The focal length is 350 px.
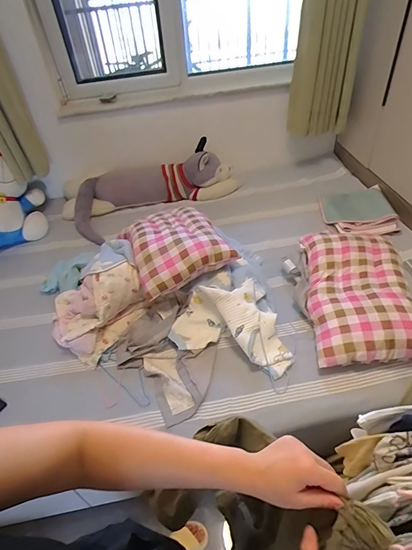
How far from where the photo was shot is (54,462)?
0.38 m

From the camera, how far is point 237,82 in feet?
6.13

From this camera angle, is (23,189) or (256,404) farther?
(23,189)

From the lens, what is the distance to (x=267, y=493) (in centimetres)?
42.3

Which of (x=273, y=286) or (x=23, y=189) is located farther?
(x=23, y=189)

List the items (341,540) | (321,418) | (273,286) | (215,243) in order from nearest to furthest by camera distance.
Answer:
(341,540)
(321,418)
(215,243)
(273,286)

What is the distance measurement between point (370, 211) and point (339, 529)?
159.7 cm

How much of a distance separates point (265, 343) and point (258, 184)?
108.9cm

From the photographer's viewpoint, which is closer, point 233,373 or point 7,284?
point 233,373

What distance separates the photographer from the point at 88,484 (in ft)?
1.34

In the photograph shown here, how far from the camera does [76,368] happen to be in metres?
1.21

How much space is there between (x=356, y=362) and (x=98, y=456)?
91.5 cm

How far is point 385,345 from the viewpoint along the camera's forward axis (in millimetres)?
1070

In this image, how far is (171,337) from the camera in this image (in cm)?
122.1

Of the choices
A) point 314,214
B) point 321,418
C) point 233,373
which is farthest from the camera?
point 314,214

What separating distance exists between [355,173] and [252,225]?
0.75 m

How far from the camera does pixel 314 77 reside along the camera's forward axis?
1.64m

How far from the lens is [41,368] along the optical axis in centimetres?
121.4

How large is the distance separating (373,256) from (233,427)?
3.346 feet

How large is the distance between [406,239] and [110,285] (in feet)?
4.10

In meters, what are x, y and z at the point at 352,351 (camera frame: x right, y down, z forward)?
(0.448, 0.232, 1.075)

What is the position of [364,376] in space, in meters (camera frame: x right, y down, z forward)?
(0.500, 0.321, 1.112)

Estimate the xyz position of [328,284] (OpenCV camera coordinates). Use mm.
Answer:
(447, 33, 1281)
